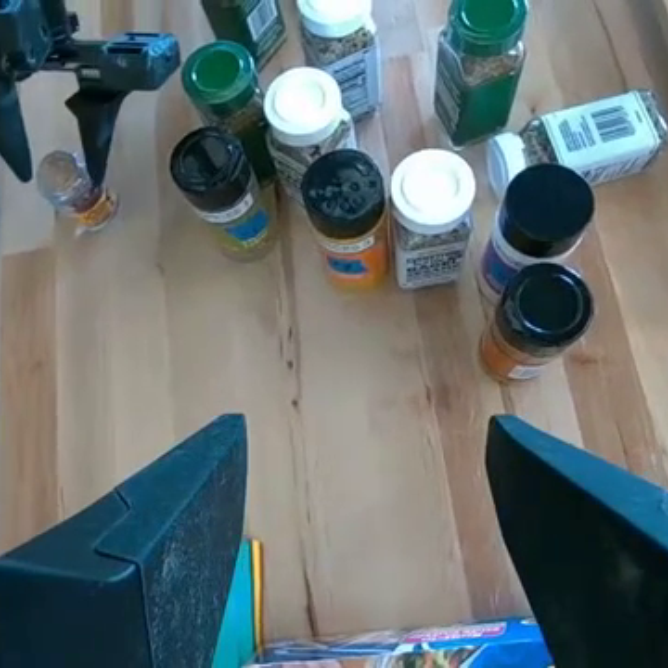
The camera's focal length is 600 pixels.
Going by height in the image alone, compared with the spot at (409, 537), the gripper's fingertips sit higher.
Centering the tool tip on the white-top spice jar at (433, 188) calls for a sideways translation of 5.4 centimetres right.
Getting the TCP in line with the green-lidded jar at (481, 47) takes 8.7 centimetres right and 8.9 centimetres up.
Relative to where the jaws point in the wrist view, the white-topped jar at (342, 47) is 9.3 centimetres up.
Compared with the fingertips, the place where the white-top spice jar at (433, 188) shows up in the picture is higher.
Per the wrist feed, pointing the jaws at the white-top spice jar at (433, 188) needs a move up.
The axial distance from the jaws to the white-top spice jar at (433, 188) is 23.1 centimetres.
